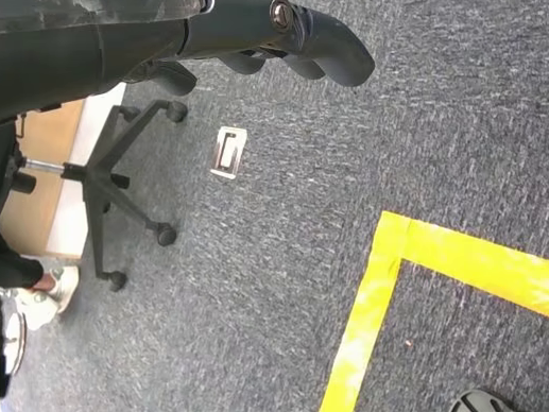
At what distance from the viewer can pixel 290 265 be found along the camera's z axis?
0.934 meters

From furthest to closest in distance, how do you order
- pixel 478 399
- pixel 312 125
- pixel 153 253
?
1. pixel 153 253
2. pixel 312 125
3. pixel 478 399

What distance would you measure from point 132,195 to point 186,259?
37.6 cm

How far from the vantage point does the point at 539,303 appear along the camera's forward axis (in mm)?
610

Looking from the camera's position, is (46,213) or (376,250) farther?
(46,213)

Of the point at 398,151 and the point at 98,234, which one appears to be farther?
the point at 98,234

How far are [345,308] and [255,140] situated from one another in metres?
0.439

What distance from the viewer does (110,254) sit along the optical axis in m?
1.487

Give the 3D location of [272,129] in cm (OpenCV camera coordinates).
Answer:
(-0.6, -17.1, 102.6)

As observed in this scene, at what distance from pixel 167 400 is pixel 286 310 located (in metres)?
0.475

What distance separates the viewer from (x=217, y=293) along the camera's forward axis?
108.3cm

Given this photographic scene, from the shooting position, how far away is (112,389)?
135.7 centimetres

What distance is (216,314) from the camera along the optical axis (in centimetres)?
107.2

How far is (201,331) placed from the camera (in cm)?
110.0

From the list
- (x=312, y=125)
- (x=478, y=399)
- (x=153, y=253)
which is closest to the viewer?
(x=478, y=399)

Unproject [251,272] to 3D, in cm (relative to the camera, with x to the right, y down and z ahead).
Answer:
(-5.2, 14.5, 101.2)

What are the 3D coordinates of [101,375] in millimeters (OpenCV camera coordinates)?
(-540, 528, 1410)

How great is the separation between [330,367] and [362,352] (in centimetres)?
8.1

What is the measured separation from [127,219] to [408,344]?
0.991 m

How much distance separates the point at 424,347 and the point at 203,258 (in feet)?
1.947

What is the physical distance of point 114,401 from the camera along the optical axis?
133.3 cm

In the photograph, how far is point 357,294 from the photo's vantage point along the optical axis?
0.810 m
